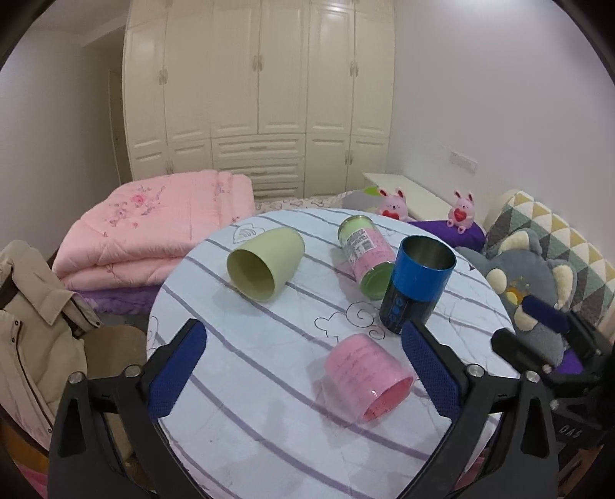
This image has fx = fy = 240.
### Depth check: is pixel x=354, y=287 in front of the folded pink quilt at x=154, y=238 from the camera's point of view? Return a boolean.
True

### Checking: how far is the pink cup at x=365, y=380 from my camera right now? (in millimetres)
166 mm

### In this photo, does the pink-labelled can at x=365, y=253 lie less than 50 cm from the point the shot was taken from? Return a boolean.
True

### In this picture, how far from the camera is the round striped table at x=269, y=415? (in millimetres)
181 mm

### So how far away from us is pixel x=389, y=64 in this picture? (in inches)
59.9 in

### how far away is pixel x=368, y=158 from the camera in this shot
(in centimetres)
204.4 cm

